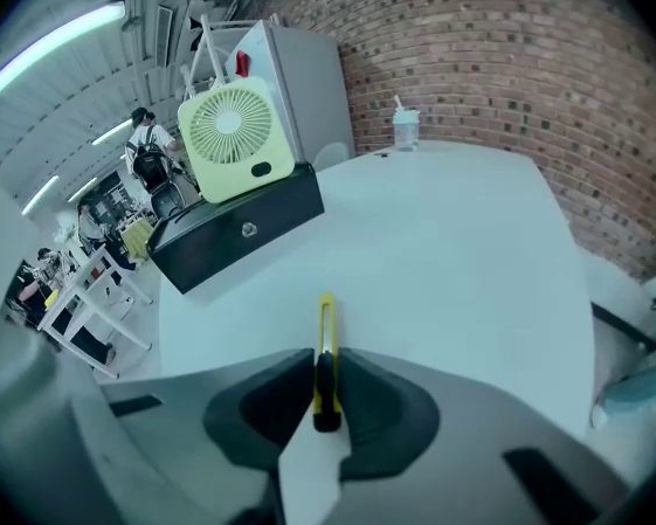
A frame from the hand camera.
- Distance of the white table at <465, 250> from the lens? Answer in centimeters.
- The z-distance from the camera to the white table at <465, 250> is 18 centimeters.
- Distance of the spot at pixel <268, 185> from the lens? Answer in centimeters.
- The z-distance from the camera to the spot at pixel <268, 185> is 22 centimeters.
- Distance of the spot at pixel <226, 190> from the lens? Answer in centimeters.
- The z-distance from the camera to the spot at pixel <226, 190> is 21 centimeters.
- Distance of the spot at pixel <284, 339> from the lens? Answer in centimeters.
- The z-distance from the camera to the spot at pixel <284, 339> is 14 centimeters.
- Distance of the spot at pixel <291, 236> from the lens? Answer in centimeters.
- The z-distance from the camera to the spot at pixel <291, 236> is 25 centimeters.
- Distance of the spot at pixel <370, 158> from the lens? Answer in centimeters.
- The z-distance from the camera to the spot at pixel <370, 158> is 55 centimeters.
